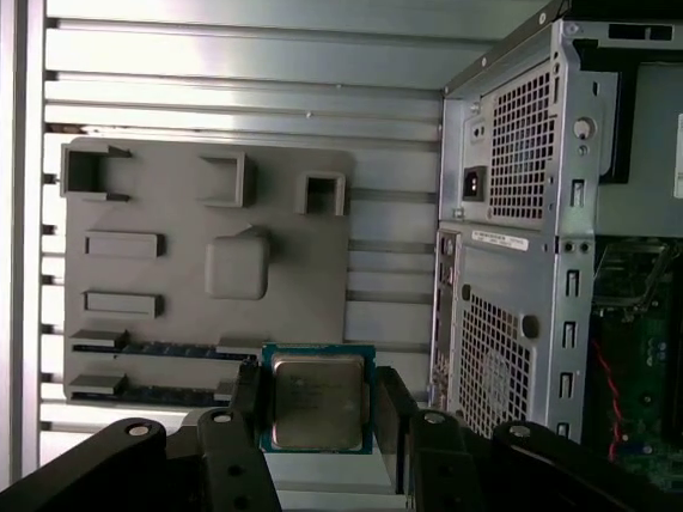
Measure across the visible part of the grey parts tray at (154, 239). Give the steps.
True size ≈ 21.6 cm
Edge pixels: (66, 265), (344, 279)
Apparent size = √((344 − 66)² + (279 − 265)²) = 278 px
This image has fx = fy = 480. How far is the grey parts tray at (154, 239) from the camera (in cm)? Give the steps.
Depth = focal length × true size ÷ apparent size = 480 × 21.6 ÷ 278 = 37.3 cm
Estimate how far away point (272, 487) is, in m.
0.084
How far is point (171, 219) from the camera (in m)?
0.362
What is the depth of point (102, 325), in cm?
36.7
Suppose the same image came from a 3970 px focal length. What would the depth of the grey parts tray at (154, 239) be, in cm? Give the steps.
Depth = focal length × true size ÷ apparent size = 3970 × 21.6 ÷ 278 = 308.5 cm
